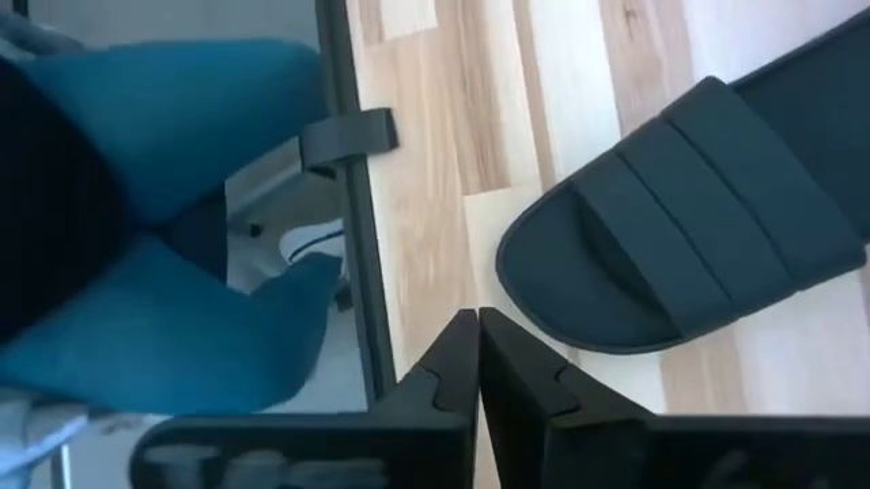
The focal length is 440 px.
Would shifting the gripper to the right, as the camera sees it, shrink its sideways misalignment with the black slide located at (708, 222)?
Yes.

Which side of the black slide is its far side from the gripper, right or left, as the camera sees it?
Right.

